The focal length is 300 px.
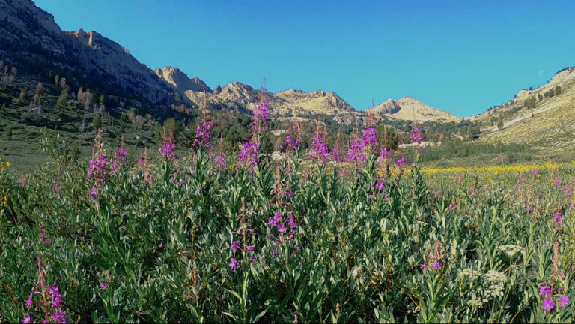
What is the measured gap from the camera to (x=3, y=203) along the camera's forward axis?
645cm

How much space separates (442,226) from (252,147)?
3.46 metres

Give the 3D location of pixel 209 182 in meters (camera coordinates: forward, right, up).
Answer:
(5.11, -1.31, -0.35)

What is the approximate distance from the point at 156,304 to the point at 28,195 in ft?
18.8

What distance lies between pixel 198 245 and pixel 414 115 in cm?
664

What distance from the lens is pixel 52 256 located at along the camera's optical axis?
3775 mm

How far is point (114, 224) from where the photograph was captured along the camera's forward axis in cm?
376

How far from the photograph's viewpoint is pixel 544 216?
744 centimetres

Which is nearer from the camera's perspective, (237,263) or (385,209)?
(237,263)

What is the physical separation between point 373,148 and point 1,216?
775cm

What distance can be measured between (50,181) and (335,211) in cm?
739

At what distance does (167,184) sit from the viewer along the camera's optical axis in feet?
17.3

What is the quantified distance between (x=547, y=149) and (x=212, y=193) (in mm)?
78535

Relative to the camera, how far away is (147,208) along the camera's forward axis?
4.80 m

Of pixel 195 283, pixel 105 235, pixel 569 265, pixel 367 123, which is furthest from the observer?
pixel 367 123

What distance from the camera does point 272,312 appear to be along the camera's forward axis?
293 cm

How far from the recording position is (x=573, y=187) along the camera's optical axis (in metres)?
12.4

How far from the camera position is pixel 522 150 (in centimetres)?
6300

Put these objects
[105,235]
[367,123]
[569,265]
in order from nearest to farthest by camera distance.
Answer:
1. [105,235]
2. [569,265]
3. [367,123]

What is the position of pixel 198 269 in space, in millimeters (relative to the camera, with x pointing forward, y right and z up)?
(3021, -881, -1067)

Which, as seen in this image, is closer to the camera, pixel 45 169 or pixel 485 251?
pixel 485 251

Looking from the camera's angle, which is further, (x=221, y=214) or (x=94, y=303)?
(x=221, y=214)

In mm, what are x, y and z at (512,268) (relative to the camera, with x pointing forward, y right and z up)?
(3926, 2902, -1367)
